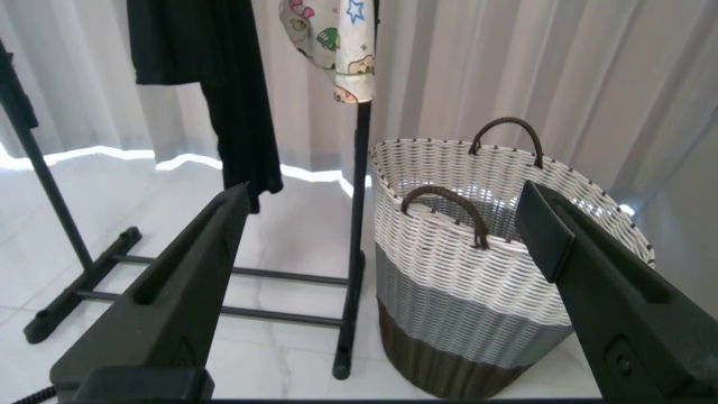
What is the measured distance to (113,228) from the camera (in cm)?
116.0

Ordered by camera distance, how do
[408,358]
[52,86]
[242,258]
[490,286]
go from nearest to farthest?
[490,286]
[408,358]
[242,258]
[52,86]

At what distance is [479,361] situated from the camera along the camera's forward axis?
2.244ft

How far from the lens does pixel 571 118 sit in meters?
1.30

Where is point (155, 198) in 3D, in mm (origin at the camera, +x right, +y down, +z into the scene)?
(-745, -21, 1317)

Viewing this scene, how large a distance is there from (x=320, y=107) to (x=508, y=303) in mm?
1082

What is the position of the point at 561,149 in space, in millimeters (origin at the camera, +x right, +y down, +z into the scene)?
(769, -205, 1373)

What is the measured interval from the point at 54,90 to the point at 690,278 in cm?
227.5

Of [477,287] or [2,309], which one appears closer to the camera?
[477,287]

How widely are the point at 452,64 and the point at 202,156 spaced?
1092 millimetres

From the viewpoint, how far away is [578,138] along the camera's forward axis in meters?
1.33

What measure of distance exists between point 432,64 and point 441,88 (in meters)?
0.09

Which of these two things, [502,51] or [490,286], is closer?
[490,286]

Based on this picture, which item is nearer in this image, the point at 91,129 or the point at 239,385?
the point at 239,385

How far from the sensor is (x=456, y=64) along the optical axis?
1299 mm

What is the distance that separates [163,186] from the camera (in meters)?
1.38

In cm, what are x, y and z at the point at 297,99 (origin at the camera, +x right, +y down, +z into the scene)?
(-23.8, -40.5, 140.8)

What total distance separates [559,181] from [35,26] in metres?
1.77

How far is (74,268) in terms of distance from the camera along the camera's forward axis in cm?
99.6

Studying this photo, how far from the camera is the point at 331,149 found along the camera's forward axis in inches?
60.76

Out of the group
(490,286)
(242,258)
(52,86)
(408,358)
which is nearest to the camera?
(490,286)

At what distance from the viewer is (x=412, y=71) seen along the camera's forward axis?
1.34 m

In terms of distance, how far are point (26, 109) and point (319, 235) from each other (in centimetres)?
80.0
